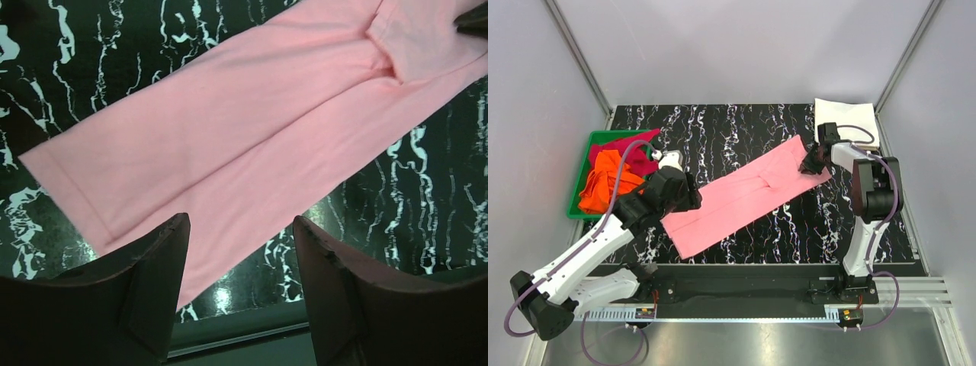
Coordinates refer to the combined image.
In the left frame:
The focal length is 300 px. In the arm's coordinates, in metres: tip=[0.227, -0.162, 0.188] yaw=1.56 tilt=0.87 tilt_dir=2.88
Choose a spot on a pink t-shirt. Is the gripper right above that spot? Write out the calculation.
Pink t-shirt: at (252, 114)
Going straight down, the gripper lands at: (195, 198)
Offset right in the image ~ 0.062 m
Offset up in the image ~ 0.092 m
Image right, in the arm's axes = (cos(yaw), sin(yaw)) = (cos(1.56), sin(1.56)) = (0.011, 1.000)
Image up, in the arm's axes = (-sin(yaw), cos(yaw)) = (-1.000, 0.011)
Move = offset right * image right + offset up * image up = 0.062 * (0.011, 1.000) + 0.092 * (-1.000, 0.011) = (-0.091, 0.063) m
New position = tip + move = (0.227, -0.162) + (-0.091, 0.063) = (0.136, -0.099) m
Length of the move = sqrt((-0.091)**2 + 0.063**2) = 0.111 m
Lined up (within 0.02 m)? 0.111 >= 0.02, so no
